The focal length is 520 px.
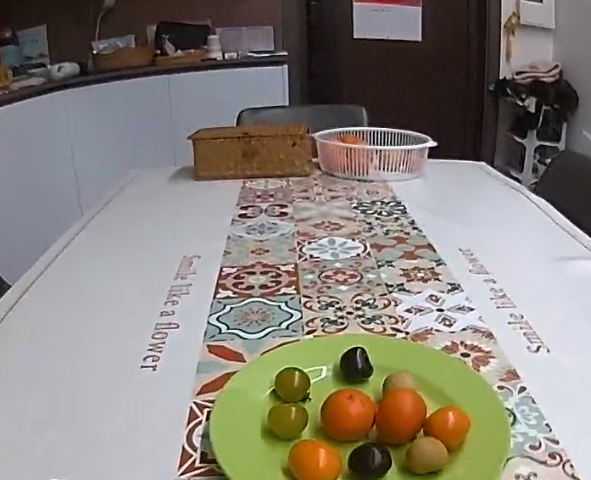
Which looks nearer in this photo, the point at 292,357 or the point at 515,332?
the point at 292,357

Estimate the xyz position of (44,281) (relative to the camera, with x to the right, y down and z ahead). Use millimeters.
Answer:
(-343, 46, 655)

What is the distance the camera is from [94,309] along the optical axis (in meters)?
0.573

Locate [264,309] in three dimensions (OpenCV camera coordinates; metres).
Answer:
(-0.034, 0.074, 0.556)

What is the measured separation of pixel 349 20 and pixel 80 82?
123.1 centimetres

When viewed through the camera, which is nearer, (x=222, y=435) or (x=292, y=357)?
(x=222, y=435)

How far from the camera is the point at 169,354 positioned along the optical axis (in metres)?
0.475

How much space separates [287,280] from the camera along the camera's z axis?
0.622m

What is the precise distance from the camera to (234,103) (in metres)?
1.996

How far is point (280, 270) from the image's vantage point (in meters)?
0.653

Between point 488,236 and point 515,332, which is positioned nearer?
point 515,332

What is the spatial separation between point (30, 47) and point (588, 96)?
2.430 meters

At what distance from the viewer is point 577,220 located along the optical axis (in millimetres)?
836

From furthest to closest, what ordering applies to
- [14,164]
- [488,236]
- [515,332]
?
[14,164], [488,236], [515,332]

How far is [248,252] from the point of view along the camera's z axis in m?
0.711

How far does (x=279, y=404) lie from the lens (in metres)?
0.358

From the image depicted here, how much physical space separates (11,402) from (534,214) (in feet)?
2.801

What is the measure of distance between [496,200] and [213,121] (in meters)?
1.330

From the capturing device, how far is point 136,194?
1.045m

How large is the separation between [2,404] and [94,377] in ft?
0.307

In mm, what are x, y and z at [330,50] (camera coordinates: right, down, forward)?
(161, -908, 2366)

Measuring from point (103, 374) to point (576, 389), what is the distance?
1.418 feet

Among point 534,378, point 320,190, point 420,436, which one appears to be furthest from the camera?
point 320,190
